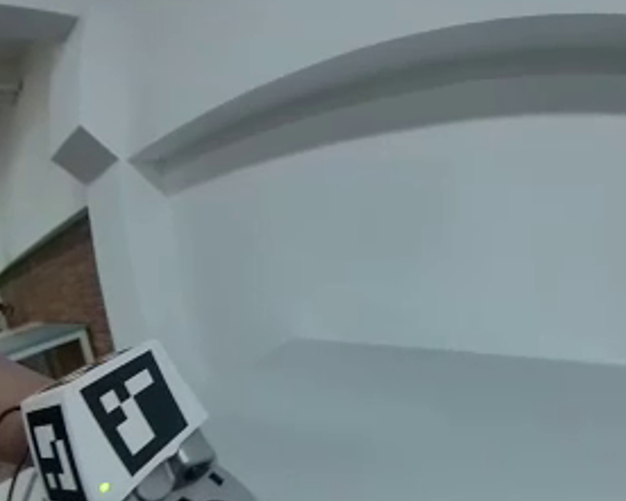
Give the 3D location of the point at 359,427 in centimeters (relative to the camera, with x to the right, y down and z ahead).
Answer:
(7.0, 28.4, 50.2)

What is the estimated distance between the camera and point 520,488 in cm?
28.2

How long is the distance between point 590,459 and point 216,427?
623 millimetres

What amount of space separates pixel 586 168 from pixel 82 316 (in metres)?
2.94

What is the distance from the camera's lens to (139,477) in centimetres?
14.5

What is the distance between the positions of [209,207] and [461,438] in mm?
1171

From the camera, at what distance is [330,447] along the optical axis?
45.4 centimetres

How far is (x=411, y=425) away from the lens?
1.569ft

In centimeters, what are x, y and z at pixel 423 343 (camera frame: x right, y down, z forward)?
(29.2, 24.0, 86.1)

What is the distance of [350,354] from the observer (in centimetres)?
88.4

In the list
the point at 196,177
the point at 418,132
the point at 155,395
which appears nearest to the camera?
the point at 155,395

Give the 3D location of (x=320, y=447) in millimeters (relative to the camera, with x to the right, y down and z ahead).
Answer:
(4, 292, 458)

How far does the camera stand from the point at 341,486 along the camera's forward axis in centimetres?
35.8

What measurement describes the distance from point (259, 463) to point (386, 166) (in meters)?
0.75

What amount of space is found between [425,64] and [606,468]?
92.2 centimetres

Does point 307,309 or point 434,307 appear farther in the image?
point 307,309

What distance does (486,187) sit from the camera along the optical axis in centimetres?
75.9

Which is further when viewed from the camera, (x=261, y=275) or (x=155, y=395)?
(x=261, y=275)

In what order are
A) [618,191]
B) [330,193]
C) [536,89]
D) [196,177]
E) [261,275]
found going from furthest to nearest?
[196,177] > [261,275] > [330,193] > [536,89] > [618,191]

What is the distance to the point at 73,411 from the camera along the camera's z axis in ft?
0.44

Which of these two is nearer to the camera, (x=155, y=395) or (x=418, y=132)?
(x=155, y=395)

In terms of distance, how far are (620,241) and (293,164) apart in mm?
884

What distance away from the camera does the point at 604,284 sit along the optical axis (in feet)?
1.96
